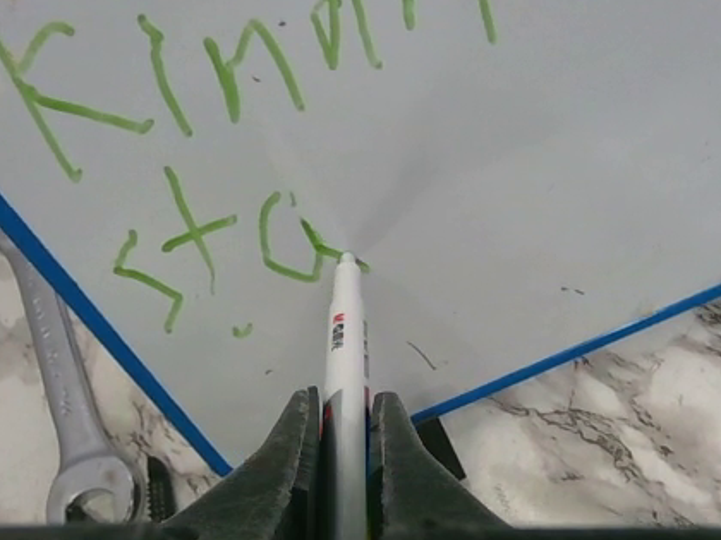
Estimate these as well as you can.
* **the spot at [328, 71] camera depth:** 171 millimetres
* **distance from camera to the spot at [339, 199]:** 191 millimetres
* **farther one between the spot at [273, 0] and the spot at [529, 117]:** the spot at [529, 117]
